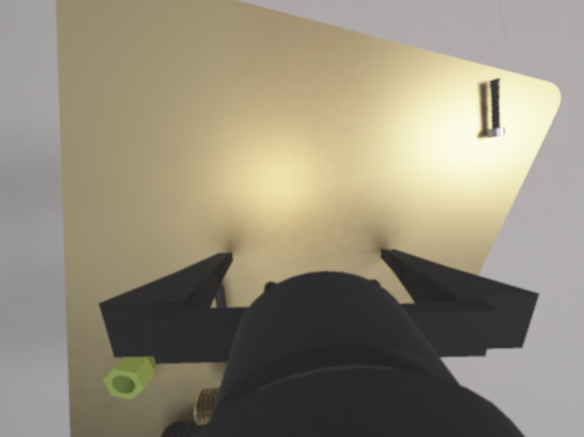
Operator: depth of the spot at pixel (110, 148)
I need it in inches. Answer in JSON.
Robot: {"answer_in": 5}
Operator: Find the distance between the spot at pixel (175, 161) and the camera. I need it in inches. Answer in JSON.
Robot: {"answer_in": 5}
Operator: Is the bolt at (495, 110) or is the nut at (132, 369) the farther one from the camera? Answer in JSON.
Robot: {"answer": "nut"}
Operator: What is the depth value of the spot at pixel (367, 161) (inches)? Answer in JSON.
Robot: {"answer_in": 5}
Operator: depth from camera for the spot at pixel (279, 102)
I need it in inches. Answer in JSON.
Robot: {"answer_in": 5}
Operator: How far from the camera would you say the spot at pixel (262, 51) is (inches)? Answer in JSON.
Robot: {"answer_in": 5}
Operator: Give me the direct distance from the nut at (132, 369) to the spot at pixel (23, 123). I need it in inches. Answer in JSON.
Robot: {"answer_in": 7}
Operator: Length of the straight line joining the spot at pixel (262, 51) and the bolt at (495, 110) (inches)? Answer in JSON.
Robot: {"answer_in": 5}
